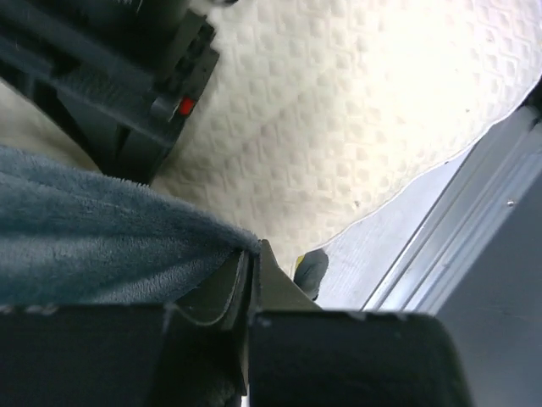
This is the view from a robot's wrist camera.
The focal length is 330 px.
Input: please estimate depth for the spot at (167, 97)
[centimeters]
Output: Around 14.5cm.
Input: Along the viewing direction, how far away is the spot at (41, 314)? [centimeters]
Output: 3.3cm.
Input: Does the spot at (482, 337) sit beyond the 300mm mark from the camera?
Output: Yes.
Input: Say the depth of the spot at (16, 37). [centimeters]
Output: Close to 12.6cm.
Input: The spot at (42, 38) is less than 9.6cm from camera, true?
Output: No.
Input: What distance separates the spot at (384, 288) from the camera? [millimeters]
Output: Its depth is about 353mm.
